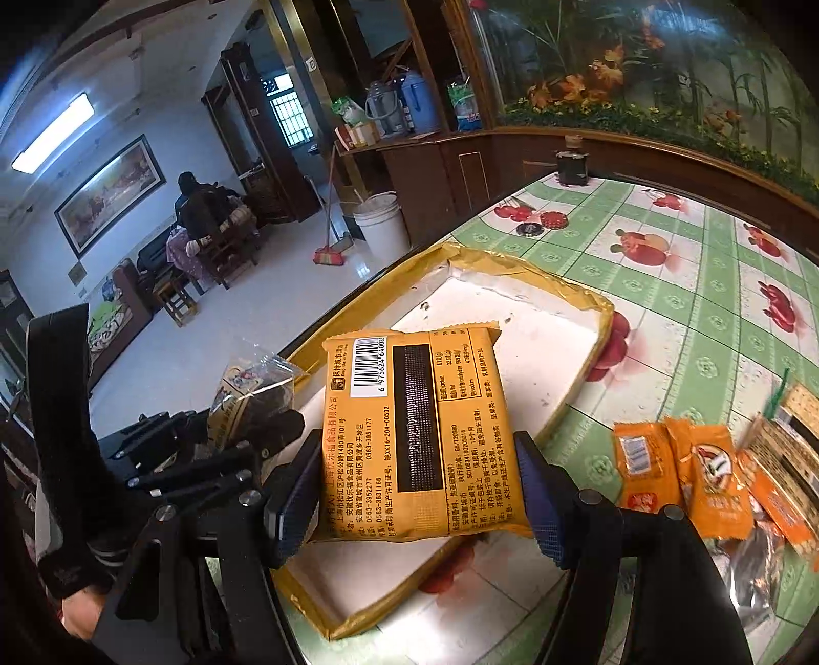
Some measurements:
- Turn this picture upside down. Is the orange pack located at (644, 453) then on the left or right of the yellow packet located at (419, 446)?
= left
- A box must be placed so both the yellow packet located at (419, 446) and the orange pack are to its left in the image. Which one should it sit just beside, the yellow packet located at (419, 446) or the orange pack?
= the orange pack
